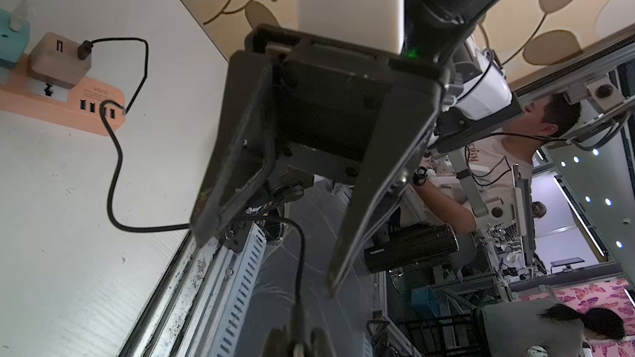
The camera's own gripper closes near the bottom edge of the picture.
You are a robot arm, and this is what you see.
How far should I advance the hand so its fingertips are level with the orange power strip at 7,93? I'd say 23.4 cm.
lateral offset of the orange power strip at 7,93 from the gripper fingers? 27.2 cm to the left.
